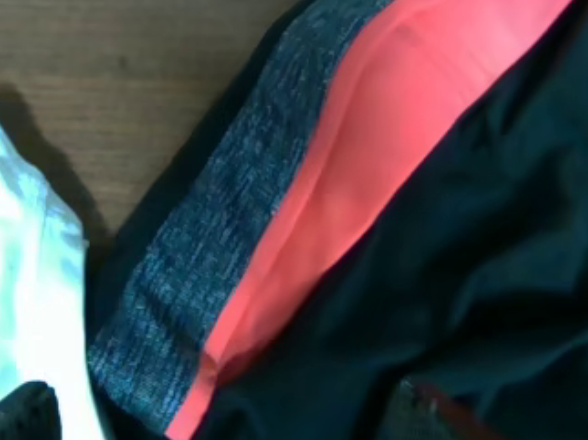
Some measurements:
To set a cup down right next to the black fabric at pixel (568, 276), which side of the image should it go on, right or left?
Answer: right
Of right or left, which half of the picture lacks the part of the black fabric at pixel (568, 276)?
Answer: left
